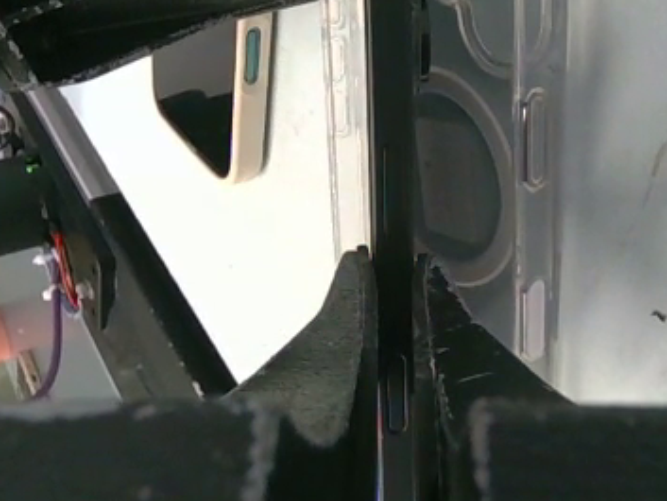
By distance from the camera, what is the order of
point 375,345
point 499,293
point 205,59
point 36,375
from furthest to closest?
point 36,375 → point 205,59 → point 499,293 → point 375,345

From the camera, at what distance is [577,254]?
0.508 ft

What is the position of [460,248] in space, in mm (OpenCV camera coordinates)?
(32, -1, 185)

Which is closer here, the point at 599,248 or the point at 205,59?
the point at 599,248

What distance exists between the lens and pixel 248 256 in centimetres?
29.7

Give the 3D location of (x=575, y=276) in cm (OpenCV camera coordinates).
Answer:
(5.2, 0.6, 15.7)

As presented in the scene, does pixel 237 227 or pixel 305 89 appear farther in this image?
pixel 237 227

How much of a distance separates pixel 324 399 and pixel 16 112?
516 mm

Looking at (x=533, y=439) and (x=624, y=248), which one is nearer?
(x=533, y=439)

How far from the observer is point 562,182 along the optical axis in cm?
15.2

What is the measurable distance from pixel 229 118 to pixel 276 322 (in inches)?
3.28

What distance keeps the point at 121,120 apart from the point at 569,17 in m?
0.290

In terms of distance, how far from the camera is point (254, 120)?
0.816ft

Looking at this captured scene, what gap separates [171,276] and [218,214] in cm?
10.6

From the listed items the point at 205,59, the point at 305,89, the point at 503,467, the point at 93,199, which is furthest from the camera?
the point at 93,199

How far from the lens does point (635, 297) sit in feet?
0.475

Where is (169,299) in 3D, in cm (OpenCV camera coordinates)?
(-8.8, 2.6, 41.4)

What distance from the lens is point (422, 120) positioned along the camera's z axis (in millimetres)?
184

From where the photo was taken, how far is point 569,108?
0.145 metres

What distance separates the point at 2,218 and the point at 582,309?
1.375 ft

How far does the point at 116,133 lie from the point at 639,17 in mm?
319

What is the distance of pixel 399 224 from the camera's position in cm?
12.7

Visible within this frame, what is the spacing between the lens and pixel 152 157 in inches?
14.19
